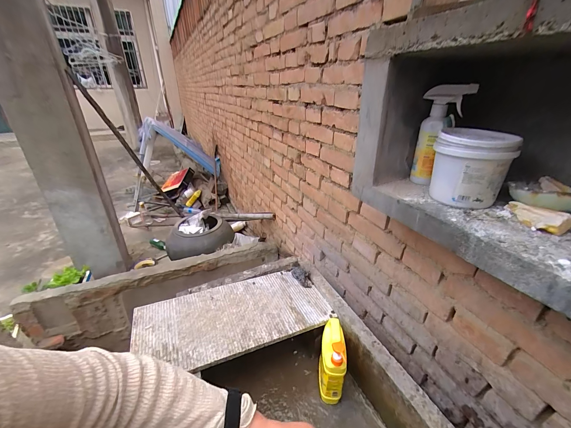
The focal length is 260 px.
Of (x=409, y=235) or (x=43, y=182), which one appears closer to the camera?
(x=409, y=235)

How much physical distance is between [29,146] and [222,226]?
3.789ft

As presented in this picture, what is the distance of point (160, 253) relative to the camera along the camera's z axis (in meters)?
2.056

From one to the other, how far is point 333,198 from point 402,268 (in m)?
0.358

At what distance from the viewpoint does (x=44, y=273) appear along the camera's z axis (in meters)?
1.905

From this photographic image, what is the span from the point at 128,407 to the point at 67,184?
1725 mm

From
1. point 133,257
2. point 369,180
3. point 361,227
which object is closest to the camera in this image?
point 369,180

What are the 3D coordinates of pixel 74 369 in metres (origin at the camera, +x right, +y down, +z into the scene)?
(-0.215, 0.158, 0.261)

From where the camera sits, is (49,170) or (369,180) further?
(49,170)

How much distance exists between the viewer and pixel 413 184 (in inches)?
23.11

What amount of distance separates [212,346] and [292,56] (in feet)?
3.654

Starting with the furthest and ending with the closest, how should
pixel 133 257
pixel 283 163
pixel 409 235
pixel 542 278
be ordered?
pixel 133 257 → pixel 283 163 → pixel 409 235 → pixel 542 278

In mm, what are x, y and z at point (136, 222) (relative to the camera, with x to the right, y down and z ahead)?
(-1433, 86, 2469)

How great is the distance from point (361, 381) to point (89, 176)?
181.1cm

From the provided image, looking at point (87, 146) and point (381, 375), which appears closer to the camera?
point (381, 375)

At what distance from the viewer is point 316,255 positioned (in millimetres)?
1160

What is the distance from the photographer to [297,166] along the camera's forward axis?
3.858ft

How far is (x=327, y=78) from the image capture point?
0.848 m

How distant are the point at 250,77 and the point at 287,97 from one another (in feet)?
1.906

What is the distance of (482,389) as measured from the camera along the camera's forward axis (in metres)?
0.564

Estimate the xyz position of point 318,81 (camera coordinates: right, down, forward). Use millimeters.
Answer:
(118, -472, 910)

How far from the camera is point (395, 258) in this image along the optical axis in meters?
0.724

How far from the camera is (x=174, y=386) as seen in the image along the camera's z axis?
330mm
